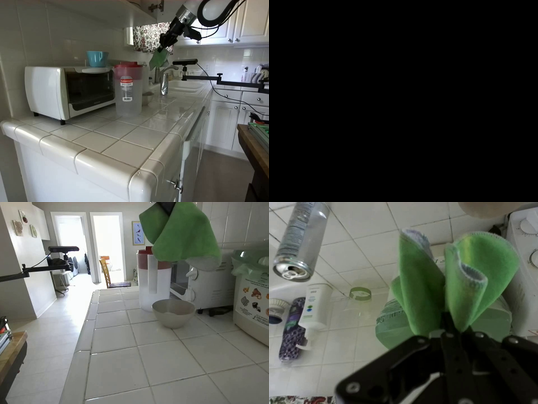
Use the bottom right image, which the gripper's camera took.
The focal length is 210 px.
Relative to the camera, the can located at x=302, y=238 sits at a depth of 333 mm.
Along the camera's viewing axis, pixel x=300, y=260 is 322 mm out.
A string stretched from the can located at x=302, y=238 to pixel x=502, y=246 would measure 302 mm.
Along the camera's viewing axis, pixel x=502, y=246 is 149 mm out.
